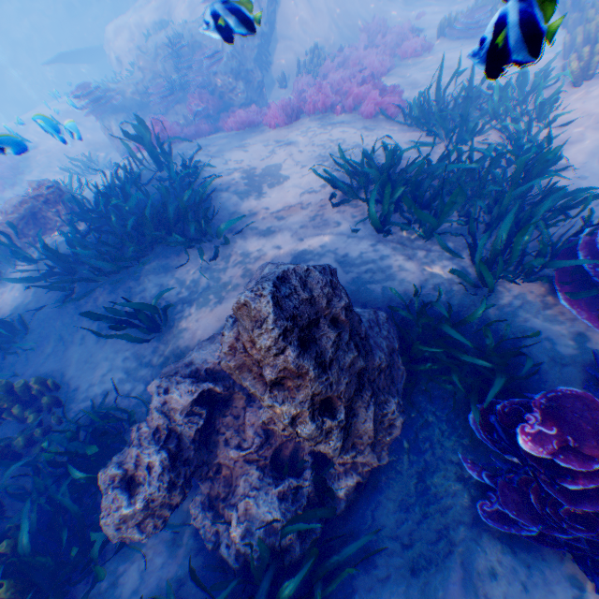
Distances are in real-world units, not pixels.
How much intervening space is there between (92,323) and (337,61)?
1345cm

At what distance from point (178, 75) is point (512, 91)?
11.7 m

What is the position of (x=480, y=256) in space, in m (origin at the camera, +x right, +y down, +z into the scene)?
(2.52, -0.59, 4.17)

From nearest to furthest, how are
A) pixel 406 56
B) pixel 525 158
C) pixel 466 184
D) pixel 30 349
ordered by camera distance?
pixel 525 158 → pixel 466 184 → pixel 30 349 → pixel 406 56

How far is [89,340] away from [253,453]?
4176mm

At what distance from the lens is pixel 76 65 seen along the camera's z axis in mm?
23578

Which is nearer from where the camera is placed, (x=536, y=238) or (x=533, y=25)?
(x=533, y=25)

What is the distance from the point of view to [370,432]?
10.2 feet

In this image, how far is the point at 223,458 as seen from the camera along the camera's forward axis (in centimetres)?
367

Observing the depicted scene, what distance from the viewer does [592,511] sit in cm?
270

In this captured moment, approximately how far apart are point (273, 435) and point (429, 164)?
5587 mm

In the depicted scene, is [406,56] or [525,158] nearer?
[525,158]

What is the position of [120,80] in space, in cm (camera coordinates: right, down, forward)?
(-1001, -1220, 1672)

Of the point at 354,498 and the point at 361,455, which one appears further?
the point at 354,498

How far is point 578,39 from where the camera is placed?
691cm

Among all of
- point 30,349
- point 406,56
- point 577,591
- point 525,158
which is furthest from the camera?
point 406,56

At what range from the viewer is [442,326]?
3.73m

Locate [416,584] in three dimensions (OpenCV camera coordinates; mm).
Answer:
(1230, 2985, 3137)

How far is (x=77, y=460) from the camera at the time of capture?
4277mm

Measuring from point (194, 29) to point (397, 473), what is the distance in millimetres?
17930

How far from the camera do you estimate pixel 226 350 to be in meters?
2.77

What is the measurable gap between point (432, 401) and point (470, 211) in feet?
12.3

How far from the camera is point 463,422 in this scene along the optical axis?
3674 mm
